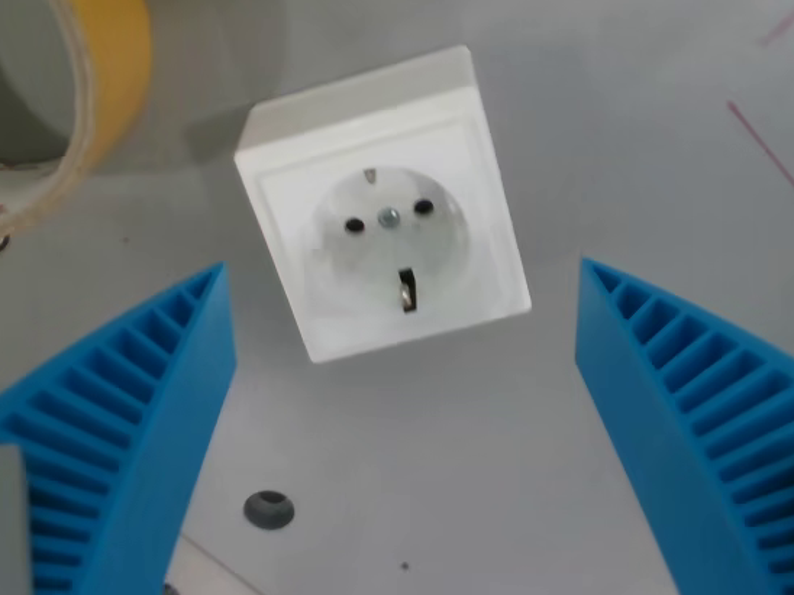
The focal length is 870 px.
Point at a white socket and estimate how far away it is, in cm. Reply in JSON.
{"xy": [370, 171], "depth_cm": 21.4}
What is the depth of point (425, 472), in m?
0.31
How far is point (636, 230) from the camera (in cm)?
26.8
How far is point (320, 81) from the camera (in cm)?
24.9
